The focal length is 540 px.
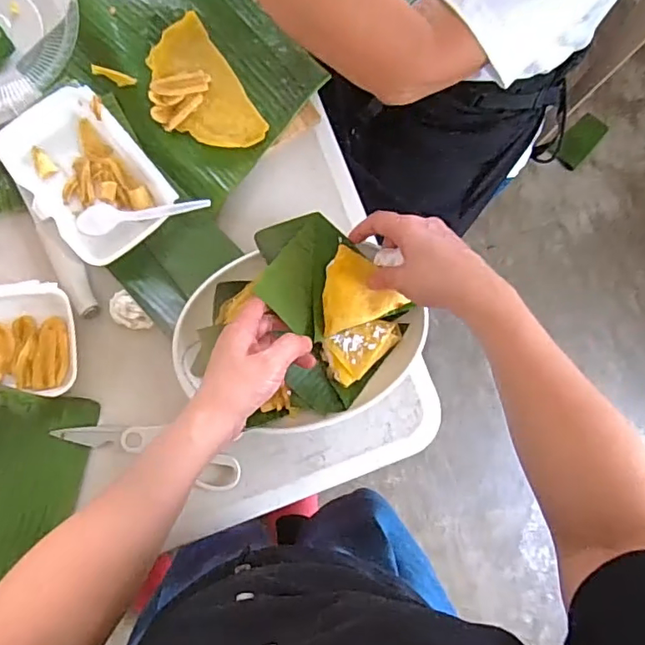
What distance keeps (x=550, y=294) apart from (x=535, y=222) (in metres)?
0.185

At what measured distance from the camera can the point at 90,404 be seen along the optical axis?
21.62 inches

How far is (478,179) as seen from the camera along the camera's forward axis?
814 millimetres

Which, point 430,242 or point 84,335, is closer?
point 430,242

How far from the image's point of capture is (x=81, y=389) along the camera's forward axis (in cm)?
54.4

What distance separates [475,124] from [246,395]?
55.9cm

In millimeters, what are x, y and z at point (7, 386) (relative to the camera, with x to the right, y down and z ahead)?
(-310, 64, 530)

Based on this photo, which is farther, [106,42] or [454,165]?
[454,165]

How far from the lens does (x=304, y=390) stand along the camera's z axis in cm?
53.0

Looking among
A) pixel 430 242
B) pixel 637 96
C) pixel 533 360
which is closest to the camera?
pixel 533 360

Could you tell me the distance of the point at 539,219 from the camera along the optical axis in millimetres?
1397

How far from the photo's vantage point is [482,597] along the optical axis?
47.78 inches

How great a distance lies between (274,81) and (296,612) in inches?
20.31

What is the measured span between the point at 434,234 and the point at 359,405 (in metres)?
0.182

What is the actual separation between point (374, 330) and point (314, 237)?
10.7 cm

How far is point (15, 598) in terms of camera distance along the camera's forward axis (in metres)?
0.317

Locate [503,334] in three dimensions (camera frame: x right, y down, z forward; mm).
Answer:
(130, 9, 392)

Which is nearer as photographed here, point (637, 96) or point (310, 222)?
point (310, 222)

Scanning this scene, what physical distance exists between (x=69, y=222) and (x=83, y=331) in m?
0.116

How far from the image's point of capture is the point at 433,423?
573 millimetres

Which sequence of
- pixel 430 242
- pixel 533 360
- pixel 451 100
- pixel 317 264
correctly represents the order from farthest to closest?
1. pixel 451 100
2. pixel 317 264
3. pixel 430 242
4. pixel 533 360

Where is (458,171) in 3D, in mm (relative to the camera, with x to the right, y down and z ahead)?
(197, -219, 802)

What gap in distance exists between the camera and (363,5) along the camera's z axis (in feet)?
1.470
